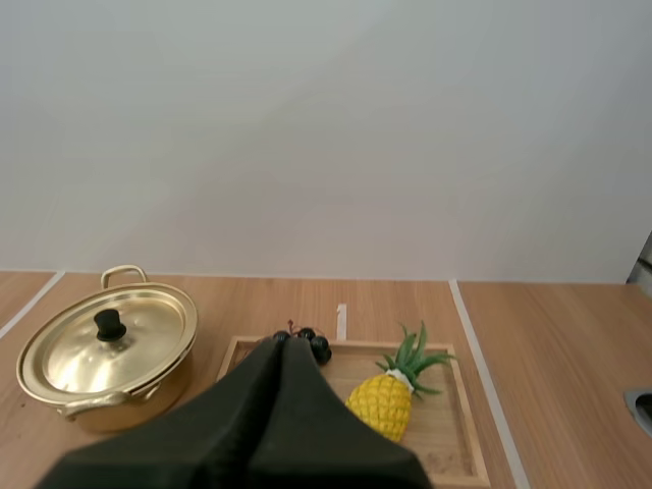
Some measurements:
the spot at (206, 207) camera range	21.5 in
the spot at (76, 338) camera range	15.9 in
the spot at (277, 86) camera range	17.8 in
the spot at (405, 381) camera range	14.8 in
